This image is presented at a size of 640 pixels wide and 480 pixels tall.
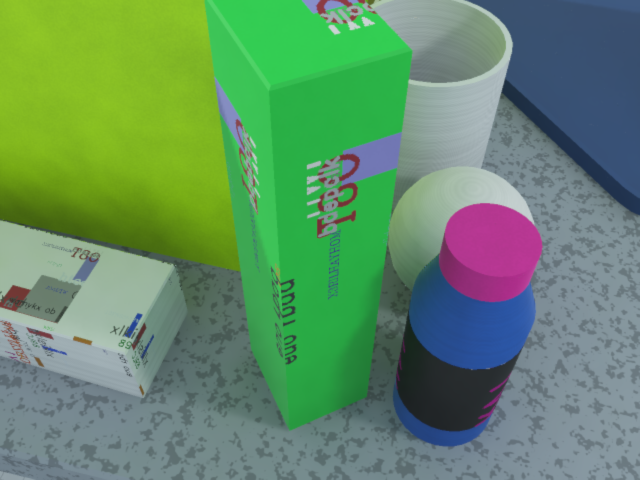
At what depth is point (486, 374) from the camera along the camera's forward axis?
0.768 ft

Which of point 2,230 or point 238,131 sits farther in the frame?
point 2,230

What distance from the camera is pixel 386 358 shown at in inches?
12.08

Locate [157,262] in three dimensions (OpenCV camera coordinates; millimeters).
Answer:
(-70, 10, 293)

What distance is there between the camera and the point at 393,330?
12.45 inches

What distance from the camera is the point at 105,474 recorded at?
0.272 metres

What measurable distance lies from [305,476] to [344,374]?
45 mm

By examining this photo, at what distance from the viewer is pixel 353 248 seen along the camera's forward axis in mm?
207

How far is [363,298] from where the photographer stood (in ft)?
0.759

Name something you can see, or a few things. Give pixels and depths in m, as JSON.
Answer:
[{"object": "bottle", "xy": [467, 324], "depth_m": 0.218}]

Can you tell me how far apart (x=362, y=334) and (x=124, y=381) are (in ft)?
0.350

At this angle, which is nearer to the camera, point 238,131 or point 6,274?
point 238,131

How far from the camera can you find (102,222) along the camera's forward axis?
0.335 m

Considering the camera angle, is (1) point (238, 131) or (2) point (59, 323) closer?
(1) point (238, 131)

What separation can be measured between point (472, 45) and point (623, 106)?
0.409ft

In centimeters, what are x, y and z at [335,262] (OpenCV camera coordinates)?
(0.5, 0.7, 20.8)

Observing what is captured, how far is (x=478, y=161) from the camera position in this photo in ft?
1.166
